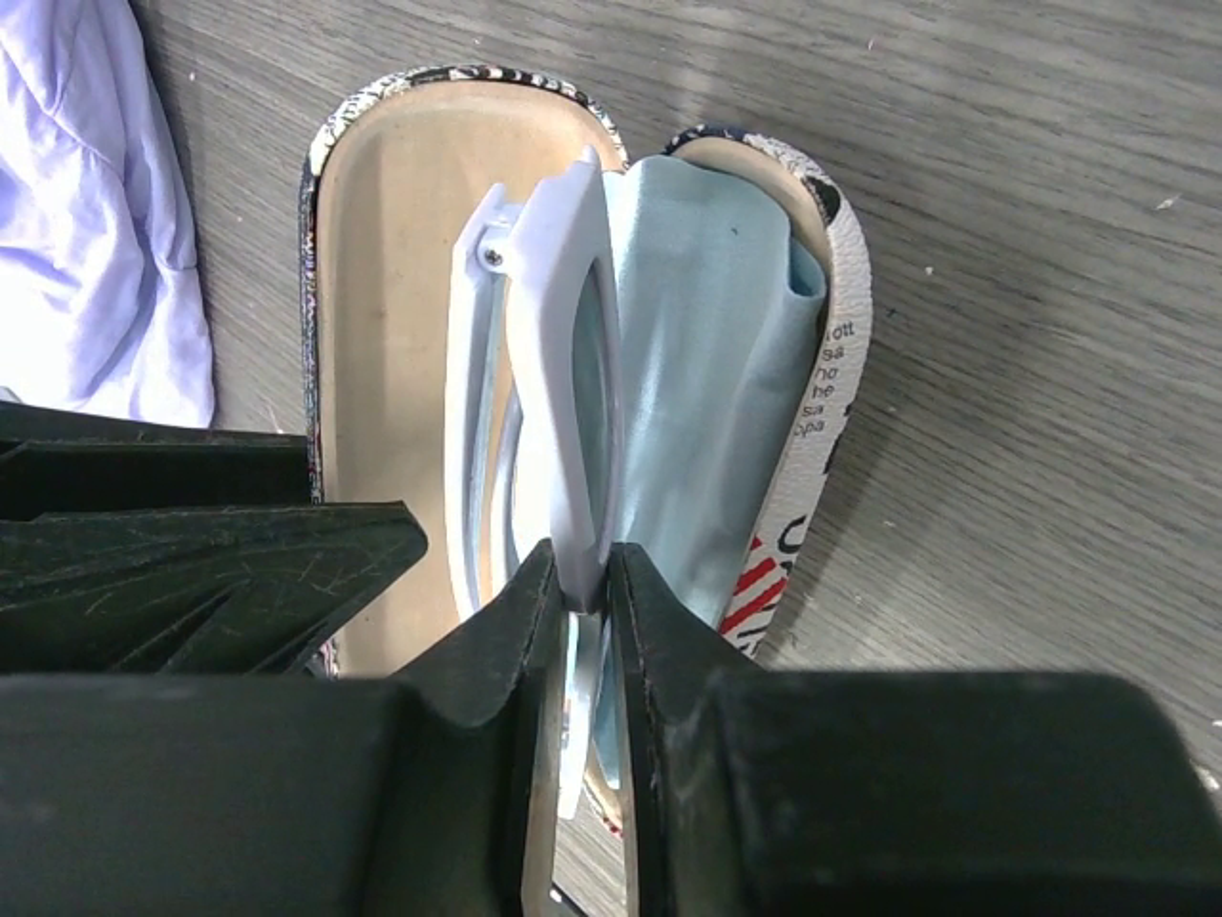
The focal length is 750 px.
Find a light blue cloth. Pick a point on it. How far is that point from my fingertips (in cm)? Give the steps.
Where the fingertips would meet: at (589, 557), depth ≈ 14.9 cm
Light blue cloth: at (722, 297), depth ≈ 11.2 cm
Ahead = object depth - fingertip depth = 11.2 - 14.9 = -3.7 cm
Right of the fingertips ≈ 2.0 cm
Down from the fingertips ≈ -4.3 cm
Total distance = √(ahead² + right² + down²) = √((-3.7)² + 2.0² + (-4.3)²) = 6.0 cm
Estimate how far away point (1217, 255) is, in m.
0.103
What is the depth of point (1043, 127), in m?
0.110
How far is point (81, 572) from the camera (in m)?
0.110
